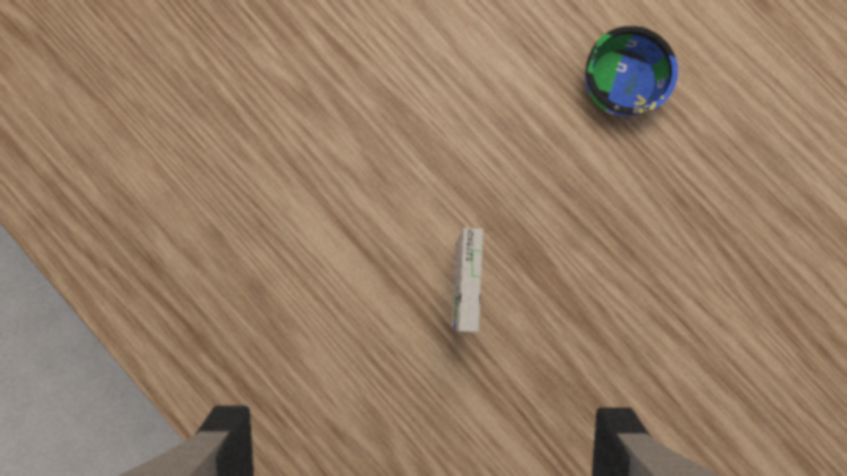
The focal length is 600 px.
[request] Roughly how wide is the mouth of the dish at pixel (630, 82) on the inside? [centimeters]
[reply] 6.5 cm.
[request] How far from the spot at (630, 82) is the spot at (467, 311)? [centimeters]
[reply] 26.2 cm.
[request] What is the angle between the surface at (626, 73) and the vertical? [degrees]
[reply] 90 degrees.
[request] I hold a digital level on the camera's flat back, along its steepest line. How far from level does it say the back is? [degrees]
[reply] 6 degrees.
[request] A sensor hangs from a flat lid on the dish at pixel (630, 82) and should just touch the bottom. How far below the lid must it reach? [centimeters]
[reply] 2.4 cm.
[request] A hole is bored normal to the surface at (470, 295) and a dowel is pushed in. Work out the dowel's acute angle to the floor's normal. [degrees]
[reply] 0 degrees.
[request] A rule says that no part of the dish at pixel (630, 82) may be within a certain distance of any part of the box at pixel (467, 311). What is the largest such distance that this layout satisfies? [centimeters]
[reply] 15.4 cm.
